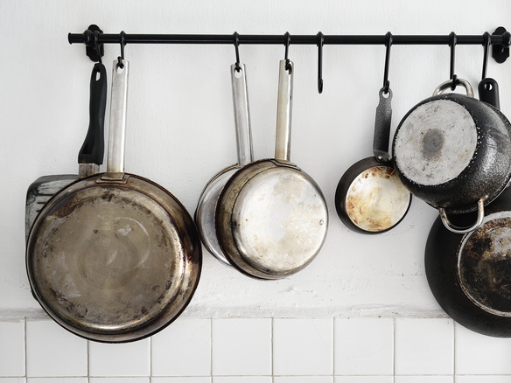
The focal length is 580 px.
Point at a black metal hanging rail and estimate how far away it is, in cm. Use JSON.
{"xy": [285, 38], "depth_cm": 94.2}
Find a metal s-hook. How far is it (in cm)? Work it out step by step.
Pixel: (387, 62)
Opposite edges: (385, 94), (389, 31)
Span in the image = √((389 - 385)² + (94 - 31)²) = 63 px
Real span ≈ 10.2 cm
Depth = focal length · real span / span in the image = 580 · 10.2 / 63 = 93.9 cm
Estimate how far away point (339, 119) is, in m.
1.013
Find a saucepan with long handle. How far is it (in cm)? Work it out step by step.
Pixel: (272, 206)
Opposite edges: (265, 278), (288, 61)
Span in the image = √((288 - 265)² + (278 - 61)²) = 218 px
Real span ≈ 35.2 cm
Depth = focal length · real span / span in the image = 580 · 35.2 / 218 = 93.7 cm
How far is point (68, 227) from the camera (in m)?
0.906
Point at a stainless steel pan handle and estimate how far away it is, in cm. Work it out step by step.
Pixel: (117, 121)
Opposite edges: (114, 179), (122, 59)
Span in the image = √((122 - 114)² + (179 - 59)²) = 120 px
Real span ≈ 19.0 cm
Depth = focal length · real span / span in the image = 580 · 19.0 / 120 = 91.8 cm
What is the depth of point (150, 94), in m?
0.999
